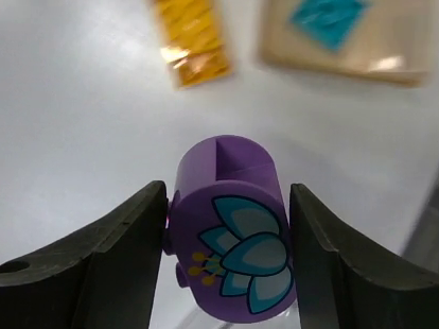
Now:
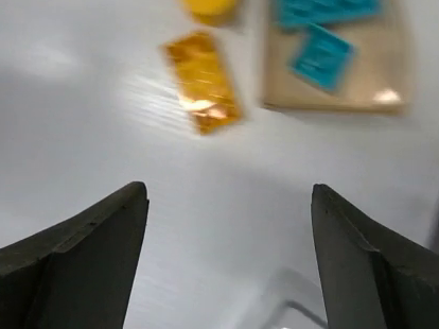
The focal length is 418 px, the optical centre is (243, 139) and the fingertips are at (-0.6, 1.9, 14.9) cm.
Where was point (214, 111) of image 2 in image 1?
[197, 63]
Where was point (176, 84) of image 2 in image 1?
[155, 26]
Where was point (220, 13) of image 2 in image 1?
out of view
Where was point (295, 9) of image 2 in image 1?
out of view
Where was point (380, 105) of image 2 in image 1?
[386, 73]
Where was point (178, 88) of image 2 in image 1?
[157, 31]
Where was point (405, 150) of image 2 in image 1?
[407, 125]
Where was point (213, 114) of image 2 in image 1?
[196, 65]
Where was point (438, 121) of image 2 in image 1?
out of view
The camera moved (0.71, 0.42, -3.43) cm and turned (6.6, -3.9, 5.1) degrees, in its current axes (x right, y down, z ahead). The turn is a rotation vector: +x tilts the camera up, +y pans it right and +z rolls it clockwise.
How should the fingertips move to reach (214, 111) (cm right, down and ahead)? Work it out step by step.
Match in image 1: (197, 63)
Lens distortion: small
Corrected for the turn = (197, 63) rotated by (-6.6, 3.9, -5.1) degrees = (222, 115)
Disparity in x = 222 - 214 = 8 px, too small to triangulate
Depth by eye: about 26.7 cm
Right of the camera = (x - centre x) * depth / focal length = (214 - 243) * 26.7 / 418 = -1.9 cm
Down from the camera = (y - centre y) * depth / focal length = (111 - 139) * 26.7 / 418 = -1.8 cm
Offset = (right, down, depth) - fingertips = (-1.9, -1.8, 26.7) - (-0.6, 1.9, 14.9) = (-1.3, -3.7, 11.8) cm
Between the fingers? no
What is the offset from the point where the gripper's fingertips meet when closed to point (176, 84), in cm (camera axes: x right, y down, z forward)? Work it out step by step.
Match in image 1: (155, 26)
Lens distortion: small
Corrected for the turn = (155, 26) rotated by (-6.6, 3.9, -5.1) degrees = (179, 84)
Disparity in x = 179 - 176 = 3 px, too small to triangulate
Depth by eye: about 28.4 cm
Right of the camera = (x - centre x) * depth / focal length = (176 - 243) * 28.4 / 418 = -4.6 cm
Down from the camera = (y - centre y) * depth / focal length = (84 - 139) * 28.4 / 418 = -3.7 cm
Offset = (right, down, depth) - fingertips = (-4.6, -3.7, 28.4) - (-0.6, 1.9, 14.9) = (-4.0, -5.6, 13.5) cm
Between the fingers? no
